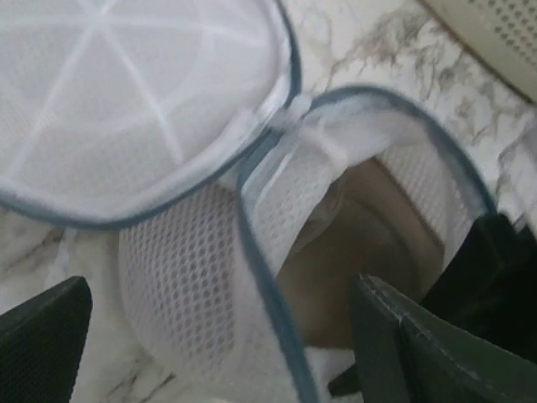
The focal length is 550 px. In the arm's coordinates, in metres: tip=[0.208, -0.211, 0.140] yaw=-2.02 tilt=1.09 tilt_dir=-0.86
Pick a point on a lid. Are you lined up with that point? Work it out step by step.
Lid: pixel (89, 64)
Where the gripper would land if it went straight down: (54, 276)
Offset right in the image: about -0.009 m (measured parallel to the ground, though from here the point appears right of the landing spot)
Offset up in the image: about 0.080 m
Image right, in the arm's axes = (cos(yaw), sin(yaw)) = (cos(-2.02), sin(-2.02)) = (-0.434, -0.901)
Image up, in the arm's axes = (-sin(yaw), cos(yaw)) = (0.901, -0.434)
Move = offset right * image right + offset up * image up = -0.009 * (-0.434, -0.901) + 0.080 * (0.901, -0.434) = (0.076, -0.027) m
Target = tip + move = (0.208, -0.211) + (0.076, -0.027) = (0.284, -0.238) m
Distance to move = sqrt(0.076^2 + (-0.027)^2) = 0.081 m
Lined up (within 0.02 m)? 0.081 >= 0.02, so no
